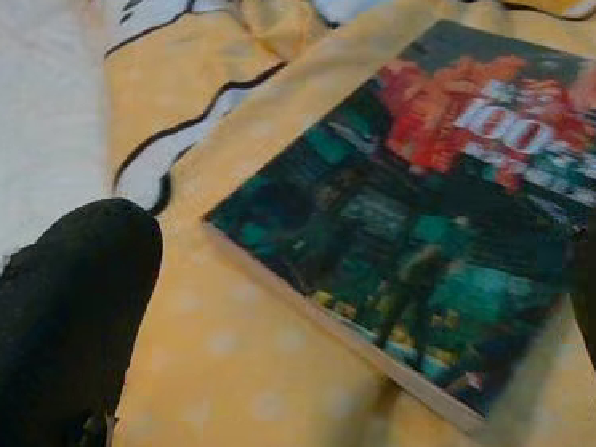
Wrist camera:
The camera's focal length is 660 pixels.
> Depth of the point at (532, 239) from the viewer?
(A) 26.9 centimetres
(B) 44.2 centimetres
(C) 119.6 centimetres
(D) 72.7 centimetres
A
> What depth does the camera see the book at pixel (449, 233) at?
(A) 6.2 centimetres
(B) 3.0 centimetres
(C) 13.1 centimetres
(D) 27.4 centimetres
D
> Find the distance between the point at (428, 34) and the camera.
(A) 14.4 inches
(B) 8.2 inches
A
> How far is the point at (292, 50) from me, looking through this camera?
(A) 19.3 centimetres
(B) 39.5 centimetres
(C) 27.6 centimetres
B
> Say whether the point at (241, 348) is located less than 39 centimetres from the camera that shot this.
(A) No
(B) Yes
B
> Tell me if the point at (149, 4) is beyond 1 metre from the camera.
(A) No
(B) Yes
A
